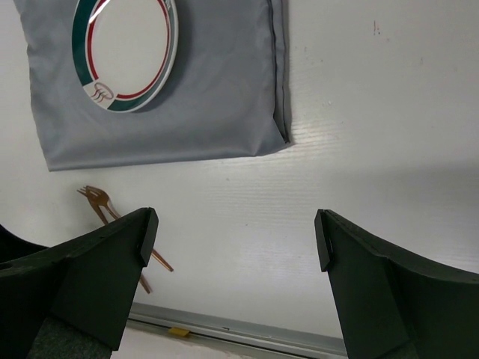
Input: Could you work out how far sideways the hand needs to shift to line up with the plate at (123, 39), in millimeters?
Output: Left 172 mm.
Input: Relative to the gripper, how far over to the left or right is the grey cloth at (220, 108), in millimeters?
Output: Left 28 mm.
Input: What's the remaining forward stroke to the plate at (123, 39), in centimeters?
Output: ~33.9 cm.
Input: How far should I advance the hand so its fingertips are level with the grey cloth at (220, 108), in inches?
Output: ~8.7 in.
